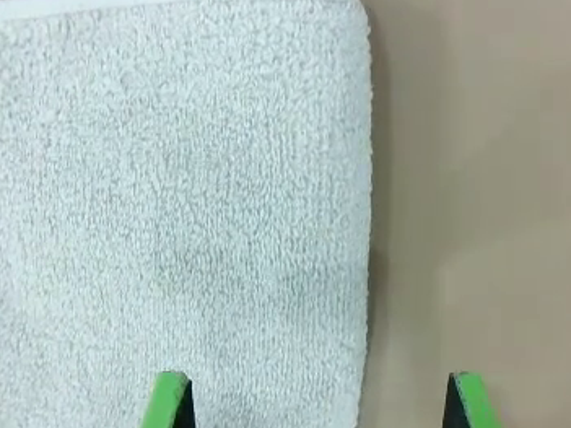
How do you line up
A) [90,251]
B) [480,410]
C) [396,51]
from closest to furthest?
[480,410]
[396,51]
[90,251]

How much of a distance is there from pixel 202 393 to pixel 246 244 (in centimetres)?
5.3

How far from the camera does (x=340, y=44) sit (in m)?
0.148

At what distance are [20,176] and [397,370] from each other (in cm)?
13.7

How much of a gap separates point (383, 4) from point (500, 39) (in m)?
0.034

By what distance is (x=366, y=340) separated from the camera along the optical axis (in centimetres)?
18.2

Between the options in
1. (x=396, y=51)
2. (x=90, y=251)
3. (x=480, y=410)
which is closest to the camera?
(x=480, y=410)

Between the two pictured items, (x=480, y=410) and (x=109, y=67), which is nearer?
(x=480, y=410)

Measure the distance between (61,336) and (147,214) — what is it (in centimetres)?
5.7

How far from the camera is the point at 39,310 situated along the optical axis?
188 millimetres

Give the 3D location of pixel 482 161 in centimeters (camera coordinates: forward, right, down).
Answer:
(16.0, 5.5, -1.5)

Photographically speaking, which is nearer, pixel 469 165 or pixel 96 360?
pixel 469 165

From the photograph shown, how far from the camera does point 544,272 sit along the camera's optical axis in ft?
0.533

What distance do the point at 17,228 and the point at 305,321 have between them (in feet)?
0.328

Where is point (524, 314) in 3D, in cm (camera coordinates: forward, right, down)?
(16.7, 7.2, 3.0)

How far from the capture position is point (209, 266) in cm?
17.3

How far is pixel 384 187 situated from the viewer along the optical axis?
0.553ft

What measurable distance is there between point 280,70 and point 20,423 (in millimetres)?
153

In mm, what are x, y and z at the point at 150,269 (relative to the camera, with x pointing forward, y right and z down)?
(177, -41, 17)

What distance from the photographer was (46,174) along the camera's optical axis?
17.7cm

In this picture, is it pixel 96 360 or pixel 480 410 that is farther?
pixel 96 360

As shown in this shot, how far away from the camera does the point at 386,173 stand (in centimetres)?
16.7

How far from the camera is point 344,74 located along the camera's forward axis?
0.491 ft
